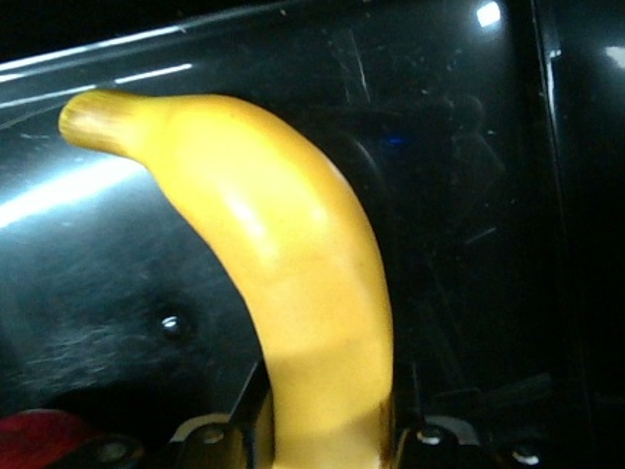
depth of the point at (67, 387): 23.3 cm
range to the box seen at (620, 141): 13.8 cm
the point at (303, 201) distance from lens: 13.8 cm
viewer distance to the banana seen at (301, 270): 13.8 cm
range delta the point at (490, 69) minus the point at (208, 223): 3.4 cm
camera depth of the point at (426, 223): 19.2 cm
